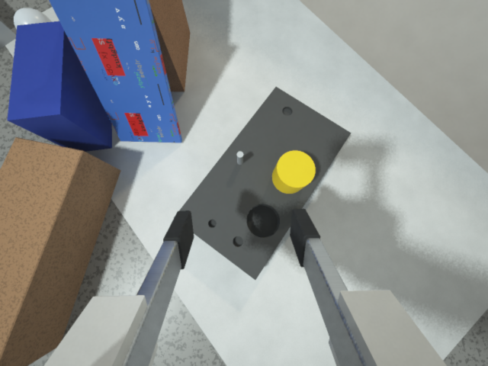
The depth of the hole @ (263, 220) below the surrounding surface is 0.014 meters.
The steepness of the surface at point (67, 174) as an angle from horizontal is 1 degree.
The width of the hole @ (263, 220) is 0.033 meters.
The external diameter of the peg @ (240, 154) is 0.006 meters.
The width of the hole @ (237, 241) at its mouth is 0.010 meters.
